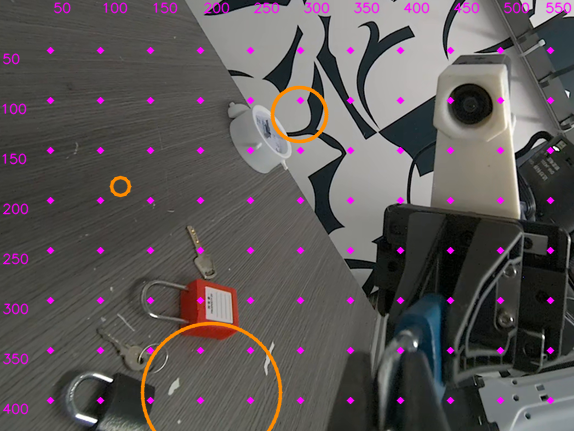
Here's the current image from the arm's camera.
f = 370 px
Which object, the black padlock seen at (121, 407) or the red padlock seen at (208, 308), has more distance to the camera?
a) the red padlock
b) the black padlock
a)
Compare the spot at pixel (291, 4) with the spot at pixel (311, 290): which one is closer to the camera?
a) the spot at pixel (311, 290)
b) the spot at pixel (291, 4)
a)
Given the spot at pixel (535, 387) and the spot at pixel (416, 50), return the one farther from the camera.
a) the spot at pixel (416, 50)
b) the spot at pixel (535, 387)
a)
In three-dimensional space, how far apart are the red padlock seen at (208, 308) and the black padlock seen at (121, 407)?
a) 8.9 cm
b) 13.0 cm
a)
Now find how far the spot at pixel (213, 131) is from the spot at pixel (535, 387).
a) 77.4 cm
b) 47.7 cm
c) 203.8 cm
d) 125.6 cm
b)
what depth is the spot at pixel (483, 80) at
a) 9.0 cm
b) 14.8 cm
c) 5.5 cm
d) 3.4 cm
b)
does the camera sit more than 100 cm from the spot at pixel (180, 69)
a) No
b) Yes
a)
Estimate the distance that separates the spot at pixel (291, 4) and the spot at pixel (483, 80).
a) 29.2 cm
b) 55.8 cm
b)
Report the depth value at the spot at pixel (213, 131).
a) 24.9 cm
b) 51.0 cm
b)
